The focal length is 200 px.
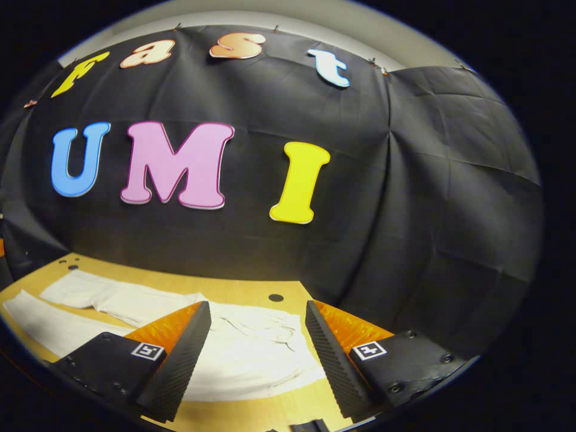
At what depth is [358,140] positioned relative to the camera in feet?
2.23

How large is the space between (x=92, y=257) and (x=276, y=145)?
0.95 meters

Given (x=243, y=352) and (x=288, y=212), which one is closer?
(x=243, y=352)

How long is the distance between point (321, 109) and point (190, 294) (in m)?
0.86

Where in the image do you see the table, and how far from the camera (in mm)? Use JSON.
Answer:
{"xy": [241, 287], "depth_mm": 658}

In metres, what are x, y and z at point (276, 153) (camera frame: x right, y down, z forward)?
(-0.030, -0.230, 0.599)

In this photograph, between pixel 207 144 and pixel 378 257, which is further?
pixel 378 257

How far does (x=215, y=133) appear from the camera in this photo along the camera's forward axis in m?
0.51

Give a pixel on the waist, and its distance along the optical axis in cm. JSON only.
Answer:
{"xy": [253, 348], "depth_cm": 34.4}

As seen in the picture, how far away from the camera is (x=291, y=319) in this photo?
47.8cm

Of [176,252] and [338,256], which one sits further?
[338,256]

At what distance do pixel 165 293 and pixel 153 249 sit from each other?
0.20 meters

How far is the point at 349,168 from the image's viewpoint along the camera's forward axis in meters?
0.70

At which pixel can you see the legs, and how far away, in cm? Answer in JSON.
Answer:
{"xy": [108, 299], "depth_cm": 32.8}

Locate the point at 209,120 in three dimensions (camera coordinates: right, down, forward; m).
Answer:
(-0.231, -0.344, 0.494)

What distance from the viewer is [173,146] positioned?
1.586 feet

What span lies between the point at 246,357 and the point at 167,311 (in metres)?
0.27

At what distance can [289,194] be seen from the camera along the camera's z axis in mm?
655

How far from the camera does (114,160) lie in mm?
421

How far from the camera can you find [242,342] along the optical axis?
0.36 metres
